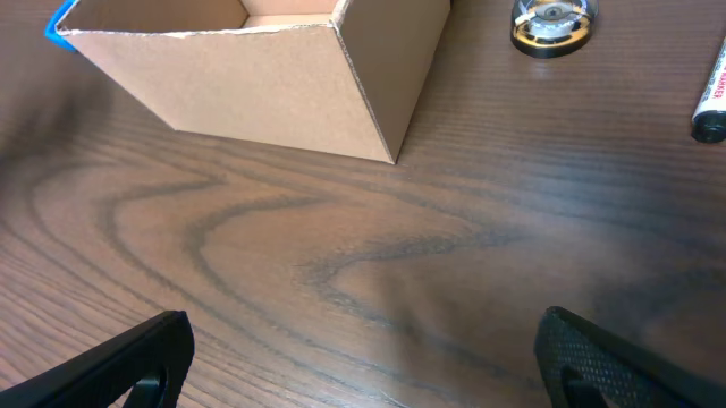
**Question:** How far are the gripper fingertips from the marker located at (709,117) in mm?
**Answer:** 189 millimetres.

